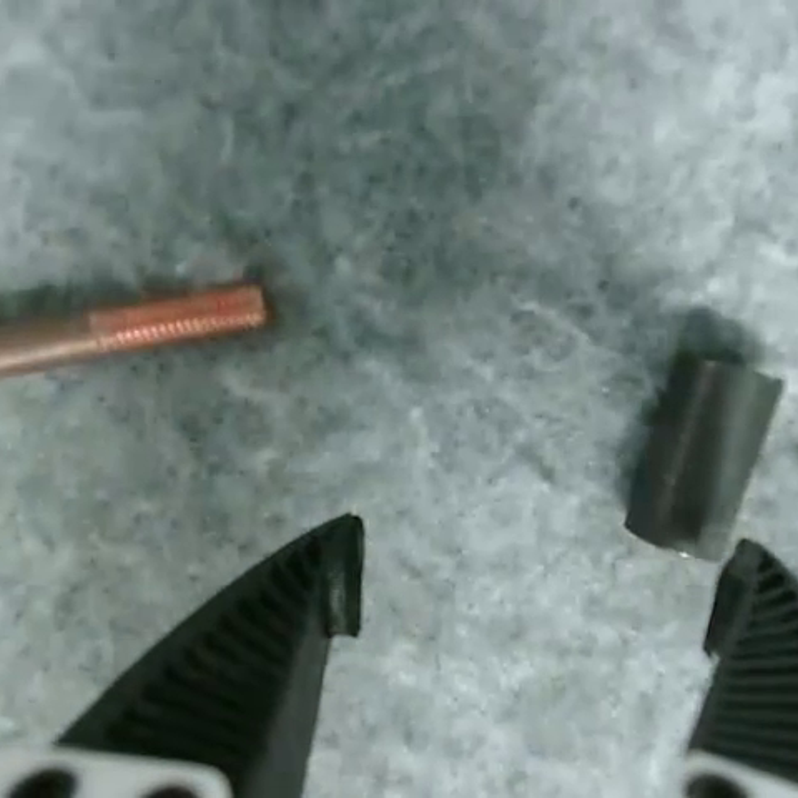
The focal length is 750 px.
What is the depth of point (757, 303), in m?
0.138
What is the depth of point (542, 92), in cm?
13.4
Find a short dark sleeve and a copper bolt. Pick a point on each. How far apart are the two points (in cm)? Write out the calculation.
Short dark sleeve: at (704, 449), depth ≈ 13.1 cm
Copper bolt: at (54, 344), depth ≈ 13.7 cm
Difference across the image ≈ 11.7 cm
Depth difference = 13.7 − 13.1 = 0.6 cm
Distance = √(difference across the image² + depth difference²) = √(11.7² + 0.6²) = 11.7 cm
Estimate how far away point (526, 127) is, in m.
0.135
